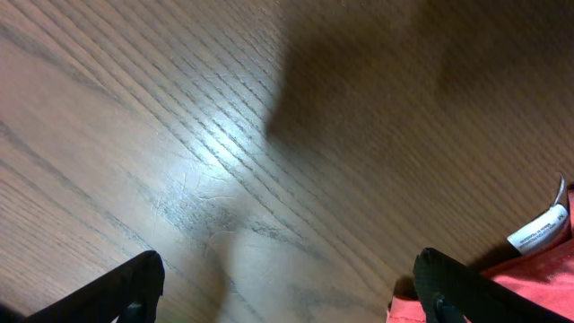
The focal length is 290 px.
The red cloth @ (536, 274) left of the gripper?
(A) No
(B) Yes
A

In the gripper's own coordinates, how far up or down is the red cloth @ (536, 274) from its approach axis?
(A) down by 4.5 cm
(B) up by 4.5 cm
A

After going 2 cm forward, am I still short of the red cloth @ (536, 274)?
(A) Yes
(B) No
A

